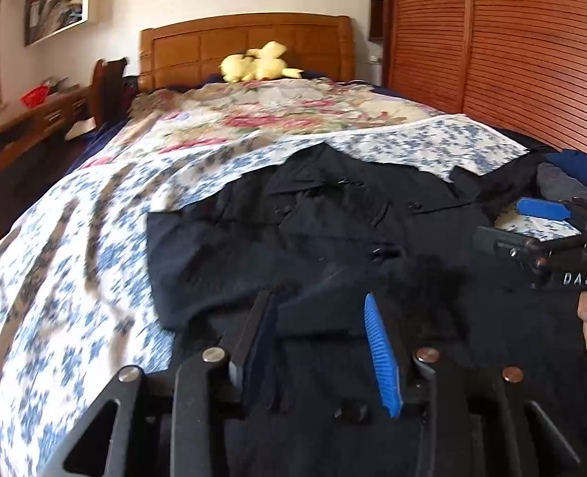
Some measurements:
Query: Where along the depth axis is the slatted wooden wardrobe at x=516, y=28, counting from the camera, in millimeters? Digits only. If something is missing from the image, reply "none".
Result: 590
